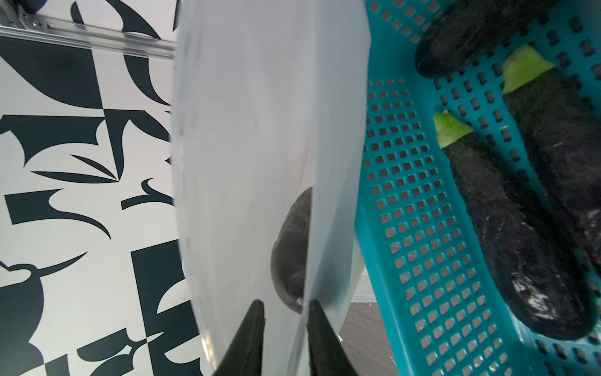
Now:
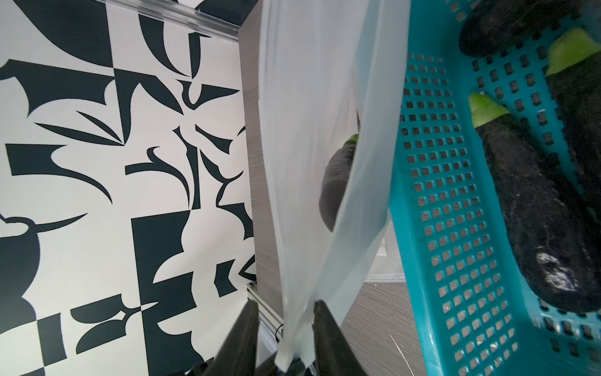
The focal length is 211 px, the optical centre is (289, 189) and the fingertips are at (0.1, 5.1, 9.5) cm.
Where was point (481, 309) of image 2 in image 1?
[466, 337]
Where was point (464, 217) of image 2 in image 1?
[440, 241]
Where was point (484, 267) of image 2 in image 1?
[466, 290]
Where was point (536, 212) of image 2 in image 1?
[506, 236]
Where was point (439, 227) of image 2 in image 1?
[411, 256]
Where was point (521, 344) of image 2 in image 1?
[515, 368]
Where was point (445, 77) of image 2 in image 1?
[409, 98]
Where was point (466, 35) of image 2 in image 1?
[420, 58]
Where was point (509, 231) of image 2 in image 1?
[484, 254]
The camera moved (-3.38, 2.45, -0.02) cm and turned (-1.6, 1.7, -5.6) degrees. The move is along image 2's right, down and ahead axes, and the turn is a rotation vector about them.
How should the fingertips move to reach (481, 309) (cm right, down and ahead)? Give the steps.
Same point in image 1: (466, 337)
Lens distortion: small
Corrected for the turn = (466, 337) rotated by (1.6, -1.7, 5.6) degrees = (438, 341)
Shift in x = 438 − 481 = -43 px
Pixels from centre = 438 − 289 = 149 px
Depth = (focal length × move right − pixels from centre × move ahead) / shift = (211 × (-3.38) − 149 × (-0.02)) / (-43) = (-713.18 − (-2.98)) / (-43) = -710.2 / (-43) = 16.5 cm
Right of the camera ≈ 15.1 cm
Down from the camera ≈ 8.8 cm
From the fingertips = (right, down, depth) − fingertips = (15.1, 8.8, 16.5) − (0.1, 5.1, 9.5) = (15.0, 3.7, 7.0) cm
Between the fingers? no
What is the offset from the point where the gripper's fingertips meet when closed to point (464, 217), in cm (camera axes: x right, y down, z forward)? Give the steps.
Same point in image 1: (440, 241)
Lens distortion: small
Corrected for the turn = (440, 241) rotated by (1.6, -1.7, 5.6) degrees = (424, 248)
Shift in x = 424 − 464 = -40 px
Pixels from centre = 424 − 289 = 135 px
Depth = (focal length × move right − pixels from centre × move ahead) / shift = (211 × (-3.38) − 135 × (-0.02)) / (-40) = (-713.18 − (-2.7)) / (-40) = -710.48 / (-40) = 17.8 cm
Right of the camera ≈ 14.9 cm
Down from the camera ≈ 2.2 cm
From the fingertips = (right, down, depth) − fingertips = (14.9, 2.2, 17.8) − (0.1, 5.1, 9.5) = (14.8, -2.9, 8.3) cm
Between the fingers? no
